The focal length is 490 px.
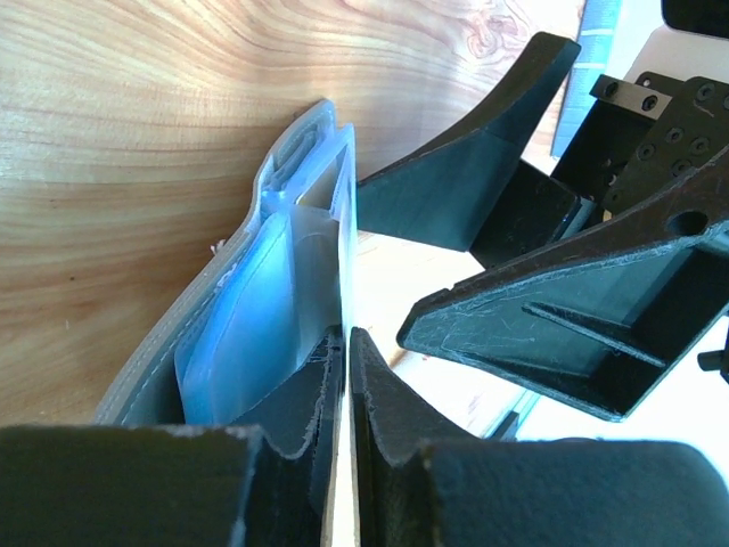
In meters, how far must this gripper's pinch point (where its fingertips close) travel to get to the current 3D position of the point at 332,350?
0.030

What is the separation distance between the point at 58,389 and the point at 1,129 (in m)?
0.066

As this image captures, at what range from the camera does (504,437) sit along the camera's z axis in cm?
57.0

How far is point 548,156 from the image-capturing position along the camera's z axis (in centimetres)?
47.9

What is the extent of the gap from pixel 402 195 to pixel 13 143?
5.30 inches

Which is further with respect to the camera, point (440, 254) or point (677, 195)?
point (440, 254)

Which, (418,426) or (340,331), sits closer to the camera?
(418,426)

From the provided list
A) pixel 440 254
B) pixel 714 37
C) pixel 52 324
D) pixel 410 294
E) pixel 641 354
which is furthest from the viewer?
pixel 440 254

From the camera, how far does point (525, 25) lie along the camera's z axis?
34.8cm

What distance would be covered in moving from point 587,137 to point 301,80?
0.119 meters

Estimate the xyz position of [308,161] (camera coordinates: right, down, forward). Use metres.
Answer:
(-0.018, -0.036, 0.160)

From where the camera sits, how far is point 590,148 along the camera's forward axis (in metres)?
0.203

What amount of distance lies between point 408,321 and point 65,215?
0.302 ft

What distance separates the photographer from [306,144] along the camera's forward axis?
0.173 meters

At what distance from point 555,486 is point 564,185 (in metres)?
0.192

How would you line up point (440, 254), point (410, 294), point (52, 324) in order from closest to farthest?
point (52, 324) < point (410, 294) < point (440, 254)

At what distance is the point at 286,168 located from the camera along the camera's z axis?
16.2 centimetres

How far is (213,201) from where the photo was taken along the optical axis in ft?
0.509

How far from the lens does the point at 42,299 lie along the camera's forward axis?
11.7 centimetres

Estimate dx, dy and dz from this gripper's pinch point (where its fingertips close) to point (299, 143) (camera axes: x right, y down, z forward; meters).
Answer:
(-0.017, -0.064, 0.022)

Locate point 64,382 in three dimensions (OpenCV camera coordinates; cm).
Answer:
(-8.0, 2.9, 12.7)

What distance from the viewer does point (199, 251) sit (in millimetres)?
155

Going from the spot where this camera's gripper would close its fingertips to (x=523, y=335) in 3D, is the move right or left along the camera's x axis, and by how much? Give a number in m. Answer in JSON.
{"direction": "right", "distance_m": 0.054}

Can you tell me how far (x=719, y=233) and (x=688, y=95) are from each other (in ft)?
0.201

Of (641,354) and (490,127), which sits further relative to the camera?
(490,127)

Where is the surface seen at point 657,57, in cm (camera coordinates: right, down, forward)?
(11.2, -8.2, 19.0)

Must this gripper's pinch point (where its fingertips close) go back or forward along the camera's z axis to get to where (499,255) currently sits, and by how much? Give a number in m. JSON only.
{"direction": "forward", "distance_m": 0.073}
